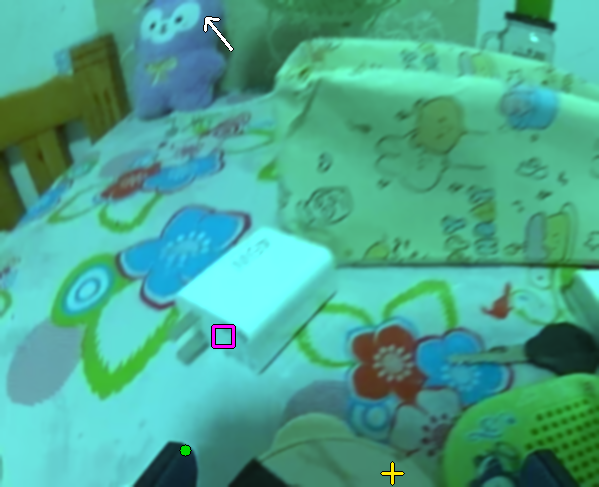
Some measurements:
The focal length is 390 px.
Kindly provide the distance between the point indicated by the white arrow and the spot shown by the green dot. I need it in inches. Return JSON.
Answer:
{"value_in": 21.0}
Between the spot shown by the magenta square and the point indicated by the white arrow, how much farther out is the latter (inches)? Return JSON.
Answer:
{"value_in": 12.4}
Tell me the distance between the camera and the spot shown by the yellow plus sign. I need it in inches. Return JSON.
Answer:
{"value_in": 4.0}
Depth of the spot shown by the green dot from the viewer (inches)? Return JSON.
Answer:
{"value_in": 3.8}
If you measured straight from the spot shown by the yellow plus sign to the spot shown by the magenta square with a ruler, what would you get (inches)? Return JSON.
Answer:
{"value_in": 3.3}
